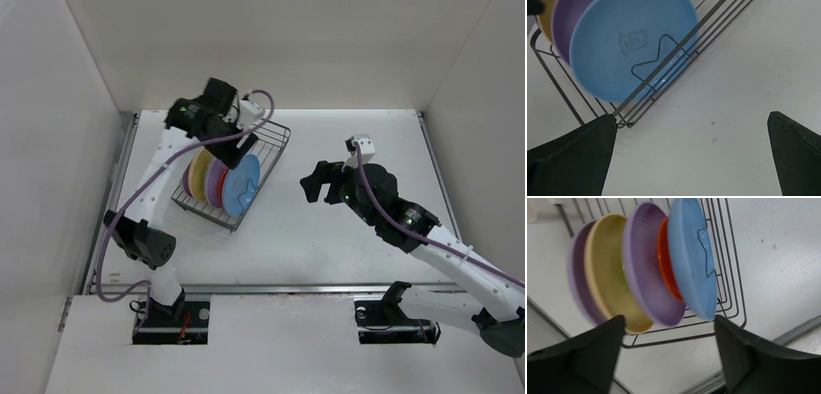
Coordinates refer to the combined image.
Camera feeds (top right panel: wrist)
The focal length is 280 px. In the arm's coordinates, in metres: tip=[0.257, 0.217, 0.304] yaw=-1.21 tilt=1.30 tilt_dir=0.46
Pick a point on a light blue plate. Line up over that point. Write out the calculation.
Light blue plate: at (634, 39)
Going straight down, the gripper lands at: (764, 170)
Gap right in the picture: about -0.153 m
Gap up in the picture: about 0.176 m
Picture right, in the arm's axes = (cos(yaw), sin(yaw)) = (cos(-1.21), sin(-1.21)) = (0.353, -0.936)
Picture up, in the arm's axes = (-sin(yaw), cos(yaw)) = (0.936, 0.353)
Move = gap right * picture right + gap up * picture up = -0.153 * (0.353, -0.936) + 0.176 * (0.936, 0.353) = (0.111, 0.205) m
Goal = tip + move = (0.257, 0.217) + (0.111, 0.205) = (0.368, 0.422) m
Distance to move = sqrt(0.111^2 + 0.205^2) = 0.233 m
Lined up already (within 0.02 m)? 0.233 >= 0.02, so no
